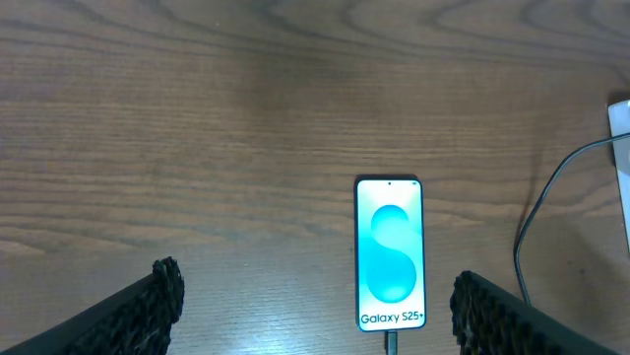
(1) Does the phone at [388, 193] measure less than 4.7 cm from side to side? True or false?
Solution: False
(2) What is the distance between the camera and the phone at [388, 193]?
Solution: Roughly 342 mm.
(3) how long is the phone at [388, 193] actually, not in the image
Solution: About 162 mm, I think.
